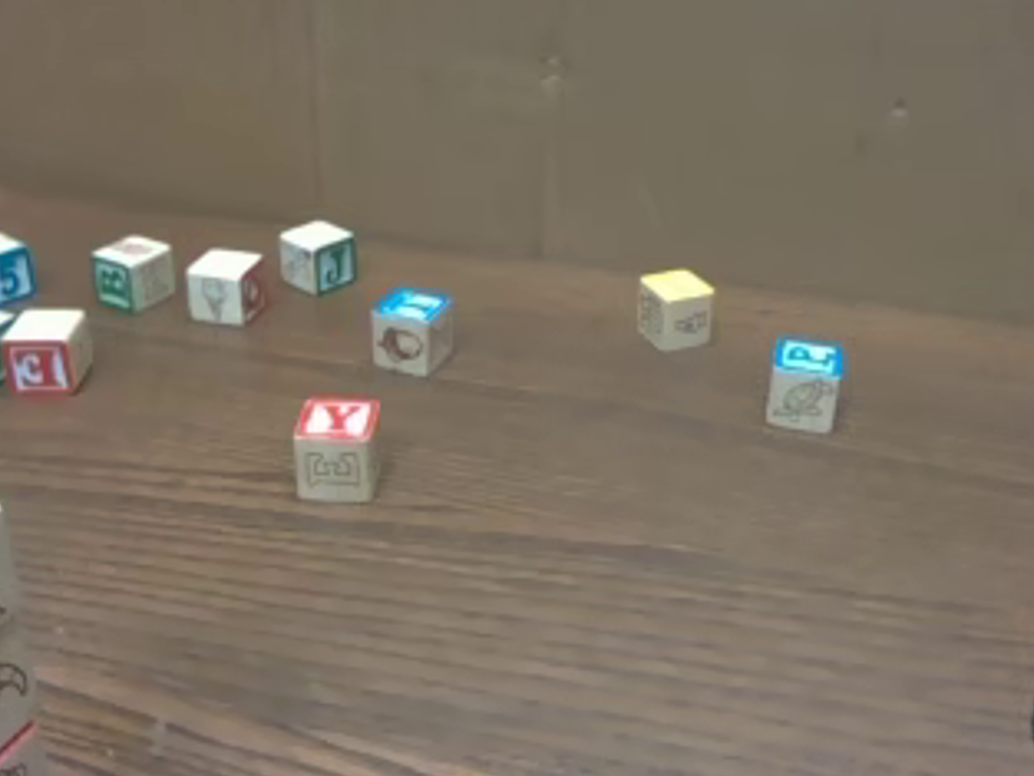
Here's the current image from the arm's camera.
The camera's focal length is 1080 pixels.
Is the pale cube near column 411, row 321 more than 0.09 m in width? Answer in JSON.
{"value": false}

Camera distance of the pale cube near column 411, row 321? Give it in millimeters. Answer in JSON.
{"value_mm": 507}

